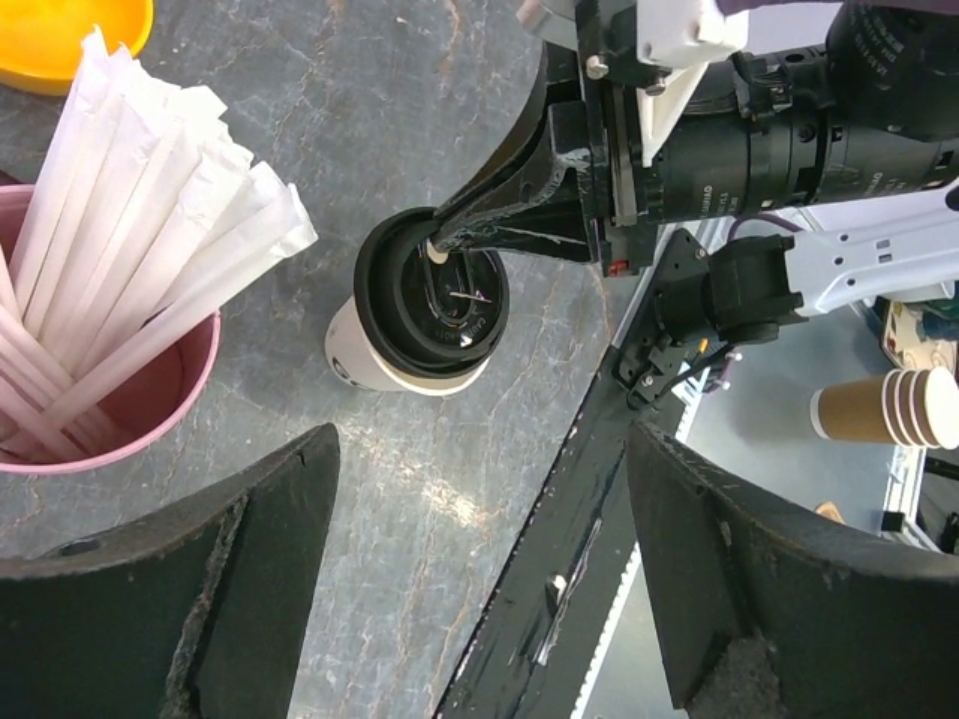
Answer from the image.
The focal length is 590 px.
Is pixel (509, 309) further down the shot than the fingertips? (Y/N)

N

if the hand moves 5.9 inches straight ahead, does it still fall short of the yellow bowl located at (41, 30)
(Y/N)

Y

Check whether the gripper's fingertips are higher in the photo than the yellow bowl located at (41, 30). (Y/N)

N

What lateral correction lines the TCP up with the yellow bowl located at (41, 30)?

left: 251 millimetres

